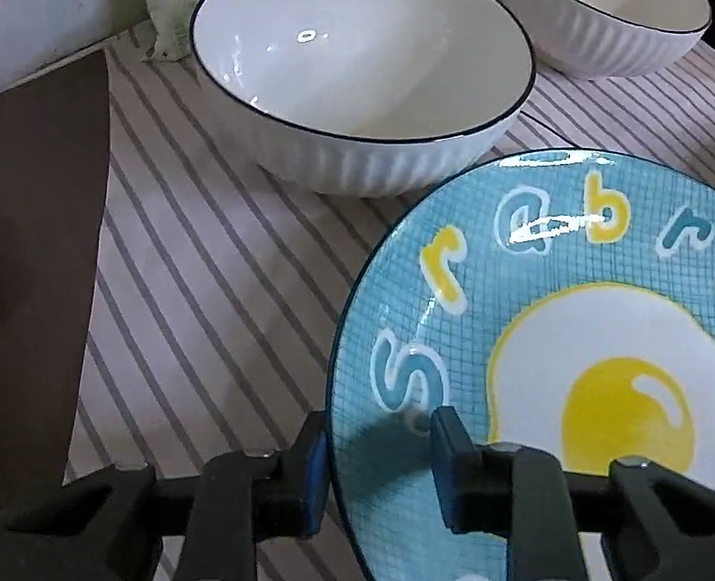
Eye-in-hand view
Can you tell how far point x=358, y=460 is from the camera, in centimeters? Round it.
14 centimeters
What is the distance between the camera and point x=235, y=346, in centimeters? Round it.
19 centimeters
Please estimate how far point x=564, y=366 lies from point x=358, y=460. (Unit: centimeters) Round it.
8 centimeters
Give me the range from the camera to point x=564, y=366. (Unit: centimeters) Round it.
19 centimeters
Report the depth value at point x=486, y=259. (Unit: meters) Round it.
0.20 meters
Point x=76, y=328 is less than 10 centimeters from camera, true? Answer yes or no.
no
